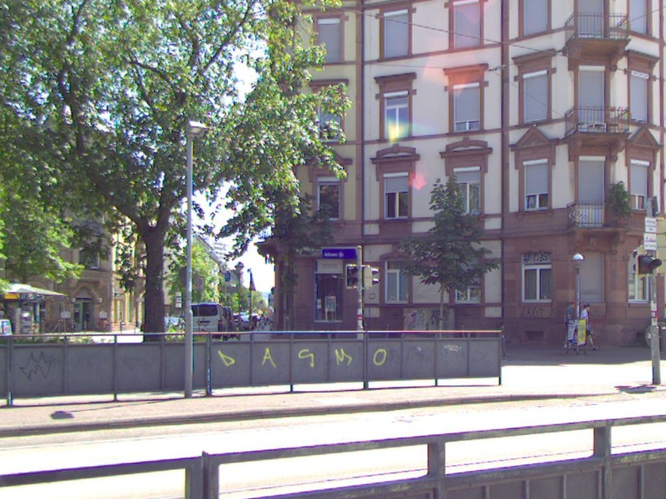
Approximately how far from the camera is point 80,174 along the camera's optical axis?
20453mm

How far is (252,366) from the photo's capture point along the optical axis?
39.9 feet

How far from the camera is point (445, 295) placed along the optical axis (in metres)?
32.5

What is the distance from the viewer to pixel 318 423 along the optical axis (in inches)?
364

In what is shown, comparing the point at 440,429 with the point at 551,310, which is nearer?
the point at 440,429

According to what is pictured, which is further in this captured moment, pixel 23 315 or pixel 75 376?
pixel 23 315

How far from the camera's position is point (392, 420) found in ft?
31.6

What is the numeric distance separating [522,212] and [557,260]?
259 cm

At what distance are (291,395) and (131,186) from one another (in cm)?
1190

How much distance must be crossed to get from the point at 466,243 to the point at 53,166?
15.6 meters

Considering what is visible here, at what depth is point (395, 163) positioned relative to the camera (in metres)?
34.0

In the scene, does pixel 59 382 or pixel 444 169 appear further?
pixel 444 169

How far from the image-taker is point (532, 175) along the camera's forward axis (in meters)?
30.9

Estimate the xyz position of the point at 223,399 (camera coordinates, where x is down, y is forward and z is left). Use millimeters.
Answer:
(2041, 10407, 1545)

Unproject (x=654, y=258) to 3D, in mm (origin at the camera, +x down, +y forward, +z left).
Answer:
(183, 14913, -6689)

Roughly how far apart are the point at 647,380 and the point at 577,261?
54.5ft

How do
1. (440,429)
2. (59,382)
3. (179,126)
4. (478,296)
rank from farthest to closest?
(478,296), (179,126), (59,382), (440,429)

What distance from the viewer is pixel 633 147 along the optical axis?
3053 centimetres

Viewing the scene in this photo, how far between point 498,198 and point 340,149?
7.83 meters

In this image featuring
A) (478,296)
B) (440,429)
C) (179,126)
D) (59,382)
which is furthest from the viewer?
(478,296)

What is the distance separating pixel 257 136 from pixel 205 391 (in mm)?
7025

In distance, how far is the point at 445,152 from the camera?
108 feet

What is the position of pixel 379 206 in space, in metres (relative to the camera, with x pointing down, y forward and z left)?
(-1.88, 34.21, -2.21)
